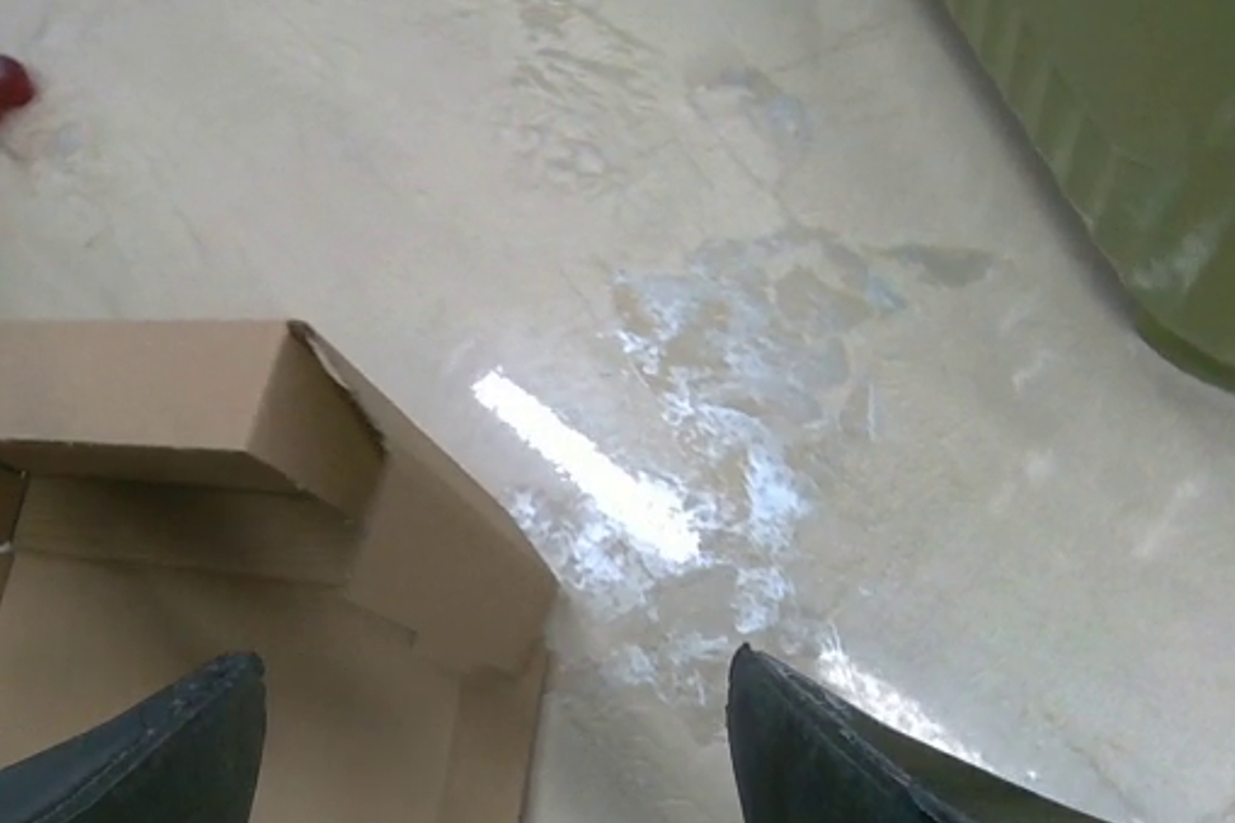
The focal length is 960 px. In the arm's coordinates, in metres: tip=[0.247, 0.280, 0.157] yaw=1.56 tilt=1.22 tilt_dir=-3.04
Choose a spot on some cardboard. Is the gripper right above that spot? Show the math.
Cardboard: pixel (219, 537)
Going straight down, the gripper lands at: (639, 764)
Error right in the picture ≈ -0.144 m
Error up in the picture ≈ 0.083 m
Picture right, in the arm's axes = (cos(yaw), sin(yaw)) = (cos(1.56), sin(1.56)) = (0.011, 1.000)
Picture up, in the arm's axes = (-sin(yaw), cos(yaw)) = (-1.000, 0.011)
Move = error right × picture right + error up × picture up = -0.144 × (0.011, 1.000) + 0.083 × (-1.000, 0.011) = (-0.085, -0.143) m
Target = tip + move = (0.247, 0.280) + (-0.085, -0.143) = (0.162, 0.137) m
Length of the move = √((-0.085)² + (-0.143)²) = 0.166 m
Lined up (within 0.02 m)? 0.166 ≥ 0.02, so no
